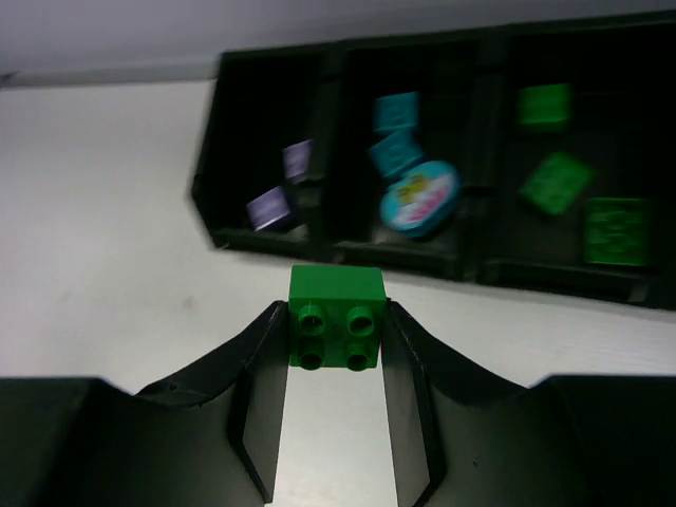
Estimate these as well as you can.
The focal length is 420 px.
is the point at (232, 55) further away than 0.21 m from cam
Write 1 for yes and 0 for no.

1

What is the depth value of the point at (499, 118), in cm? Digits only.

27.9

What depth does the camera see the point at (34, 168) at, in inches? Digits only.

23.0

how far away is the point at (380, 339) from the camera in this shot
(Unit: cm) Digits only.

14.0

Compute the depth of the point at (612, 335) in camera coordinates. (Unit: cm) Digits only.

29.8

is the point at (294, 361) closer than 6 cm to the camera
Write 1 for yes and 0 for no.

0

